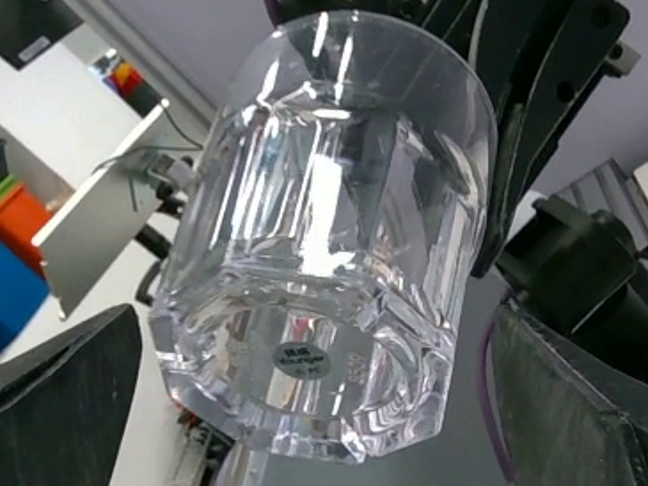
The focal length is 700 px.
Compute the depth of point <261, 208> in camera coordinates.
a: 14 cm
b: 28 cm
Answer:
a
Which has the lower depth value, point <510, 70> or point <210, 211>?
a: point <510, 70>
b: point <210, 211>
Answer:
b
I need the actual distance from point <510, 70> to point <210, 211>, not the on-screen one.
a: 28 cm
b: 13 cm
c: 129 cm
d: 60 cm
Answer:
b
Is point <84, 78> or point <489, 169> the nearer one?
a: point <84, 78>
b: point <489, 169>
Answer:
b
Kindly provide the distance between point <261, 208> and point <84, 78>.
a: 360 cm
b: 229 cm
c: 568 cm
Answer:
a
